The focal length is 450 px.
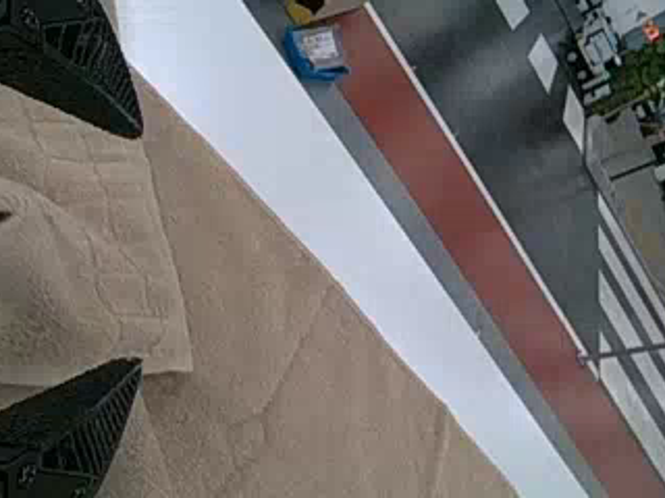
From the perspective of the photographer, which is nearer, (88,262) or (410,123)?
(88,262)

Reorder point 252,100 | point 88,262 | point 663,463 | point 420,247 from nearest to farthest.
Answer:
point 88,262
point 252,100
point 420,247
point 663,463

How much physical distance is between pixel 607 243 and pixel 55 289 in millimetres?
5830

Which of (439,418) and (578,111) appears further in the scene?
(578,111)

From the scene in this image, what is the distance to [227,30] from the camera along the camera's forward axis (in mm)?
439

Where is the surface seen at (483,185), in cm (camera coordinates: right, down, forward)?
(100.8, -42.6, 305.1)

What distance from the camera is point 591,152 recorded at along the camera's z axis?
6.122m

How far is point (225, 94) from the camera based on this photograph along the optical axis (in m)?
0.408

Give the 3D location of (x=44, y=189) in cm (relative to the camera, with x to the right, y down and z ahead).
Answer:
(-17.8, -3.7, 27.0)

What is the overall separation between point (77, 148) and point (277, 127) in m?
0.196

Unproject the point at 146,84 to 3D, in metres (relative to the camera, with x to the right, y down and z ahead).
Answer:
(-0.148, -0.131, 0.350)

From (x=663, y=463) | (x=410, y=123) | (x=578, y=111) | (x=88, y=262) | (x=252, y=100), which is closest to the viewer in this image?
(x=88, y=262)

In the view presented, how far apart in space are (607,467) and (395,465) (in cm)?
325.5

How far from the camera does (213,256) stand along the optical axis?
0.337m

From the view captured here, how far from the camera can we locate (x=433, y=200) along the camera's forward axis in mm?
2500

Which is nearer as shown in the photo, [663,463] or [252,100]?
[252,100]

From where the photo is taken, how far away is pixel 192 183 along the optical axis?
1.143 feet

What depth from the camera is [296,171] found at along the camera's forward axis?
1.448 ft

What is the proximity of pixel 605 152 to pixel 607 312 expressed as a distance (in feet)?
11.473

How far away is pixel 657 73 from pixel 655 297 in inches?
153.06

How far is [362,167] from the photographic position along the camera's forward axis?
2.113 meters

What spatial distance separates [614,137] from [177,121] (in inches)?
330.97

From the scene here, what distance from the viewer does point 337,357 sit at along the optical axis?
1.292 ft
